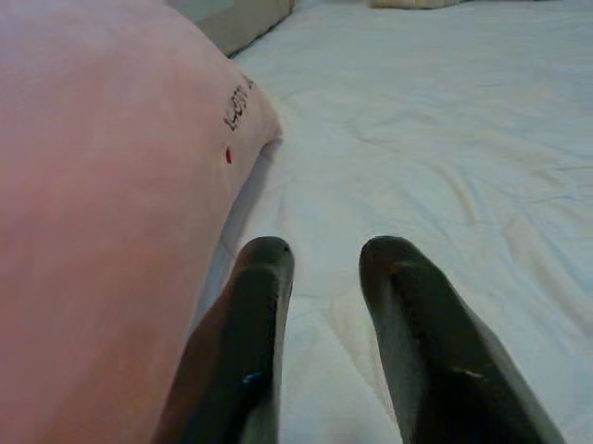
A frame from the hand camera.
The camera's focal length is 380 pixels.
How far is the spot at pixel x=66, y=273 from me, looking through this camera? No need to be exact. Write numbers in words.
One hundred forty-four millimetres.
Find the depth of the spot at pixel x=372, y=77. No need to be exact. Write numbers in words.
Five hundred forty millimetres.
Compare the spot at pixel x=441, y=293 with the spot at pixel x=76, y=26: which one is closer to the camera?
The spot at pixel x=441, y=293.
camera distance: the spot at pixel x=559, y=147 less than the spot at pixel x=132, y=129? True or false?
False.
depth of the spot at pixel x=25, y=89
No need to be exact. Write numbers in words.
One hundred fifty-six millimetres.
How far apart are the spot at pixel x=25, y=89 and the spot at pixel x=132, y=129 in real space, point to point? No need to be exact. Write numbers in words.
Forty-seven millimetres.
